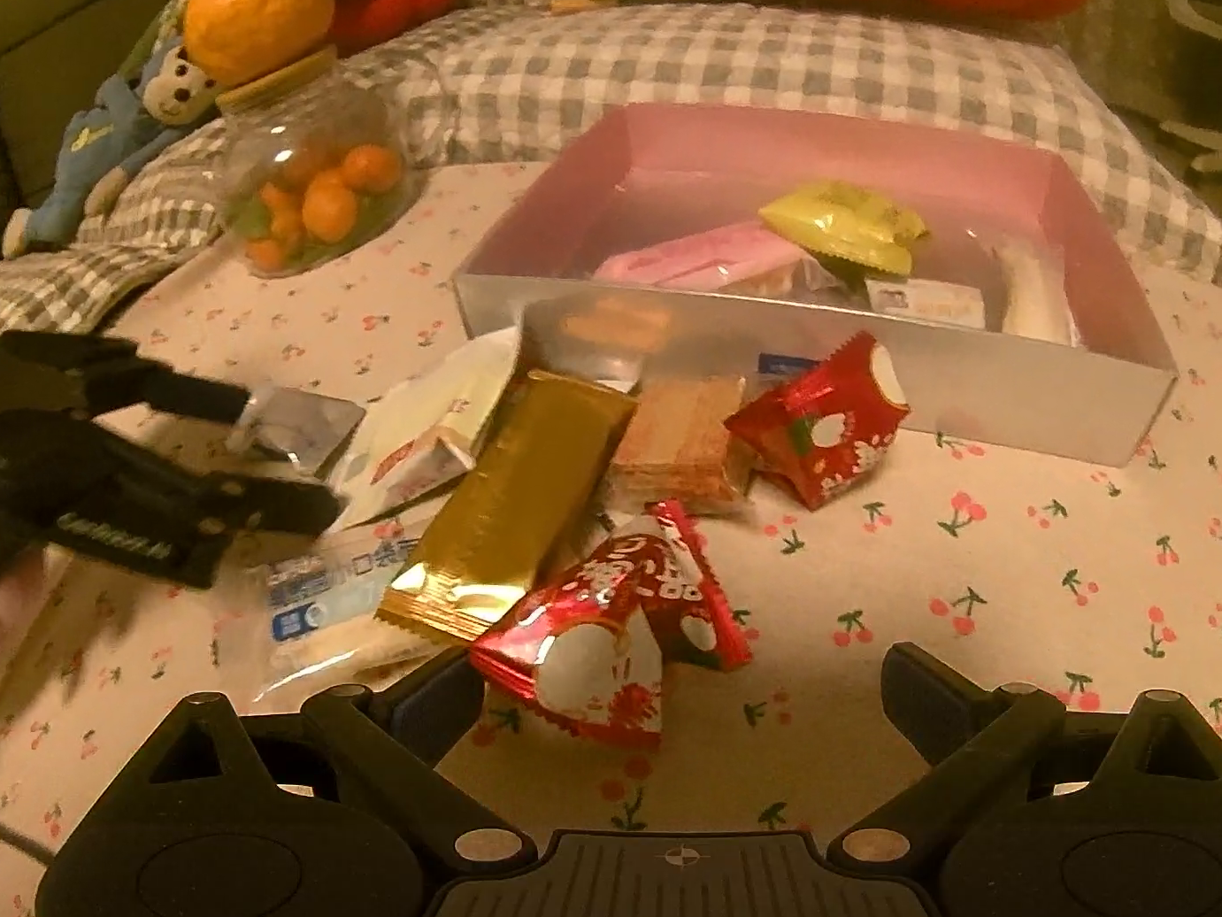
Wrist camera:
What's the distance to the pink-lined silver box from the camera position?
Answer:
355 millimeters
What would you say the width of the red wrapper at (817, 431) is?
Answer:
44 millimeters
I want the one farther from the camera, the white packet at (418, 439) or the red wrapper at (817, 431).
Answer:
the white packet
